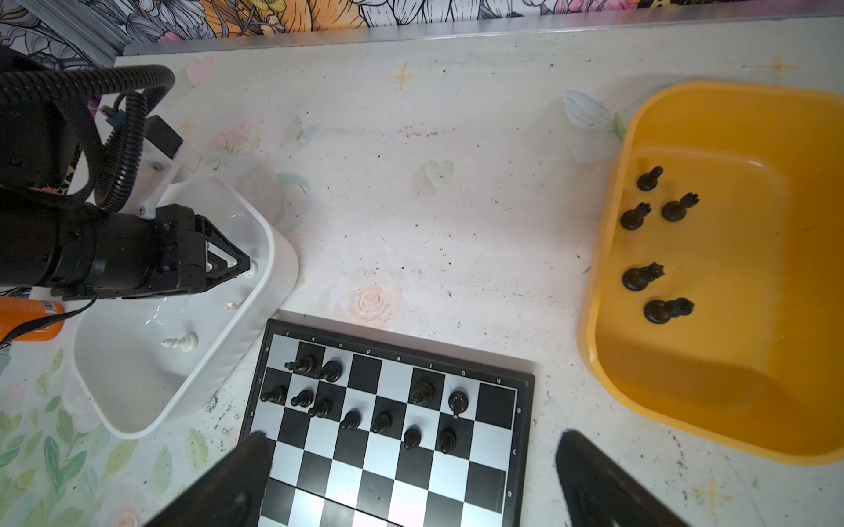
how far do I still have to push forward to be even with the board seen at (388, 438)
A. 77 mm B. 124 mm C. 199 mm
B. 124 mm
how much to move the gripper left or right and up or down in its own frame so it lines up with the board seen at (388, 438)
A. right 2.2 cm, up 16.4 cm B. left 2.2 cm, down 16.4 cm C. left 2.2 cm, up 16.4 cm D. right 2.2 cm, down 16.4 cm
B. left 2.2 cm, down 16.4 cm
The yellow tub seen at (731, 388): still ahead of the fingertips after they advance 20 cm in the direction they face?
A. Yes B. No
B. No
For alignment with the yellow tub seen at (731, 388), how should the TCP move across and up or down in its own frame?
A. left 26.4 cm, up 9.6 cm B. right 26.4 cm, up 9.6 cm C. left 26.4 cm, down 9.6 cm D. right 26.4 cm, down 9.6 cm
D. right 26.4 cm, down 9.6 cm
